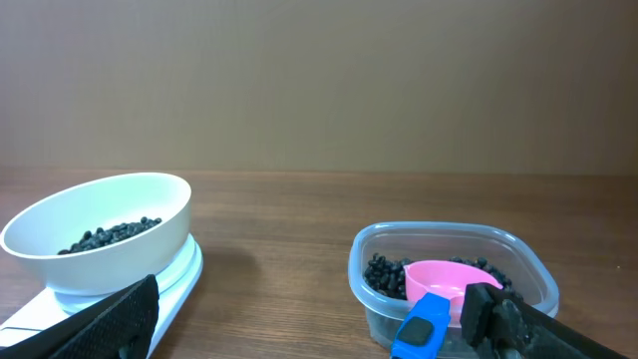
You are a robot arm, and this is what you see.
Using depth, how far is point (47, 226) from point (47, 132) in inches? Somewhere around 18.8 in.
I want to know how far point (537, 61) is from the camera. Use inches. It's 20.5 in away.
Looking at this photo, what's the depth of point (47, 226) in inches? The depth is 13.5 in.
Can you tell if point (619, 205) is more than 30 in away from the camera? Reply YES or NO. NO.
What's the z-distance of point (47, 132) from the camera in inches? 27.1 in.
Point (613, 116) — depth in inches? 21.3 in, roughly.
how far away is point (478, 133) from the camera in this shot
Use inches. 22.9 in from the camera.
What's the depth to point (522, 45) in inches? Approximately 20.3 in.
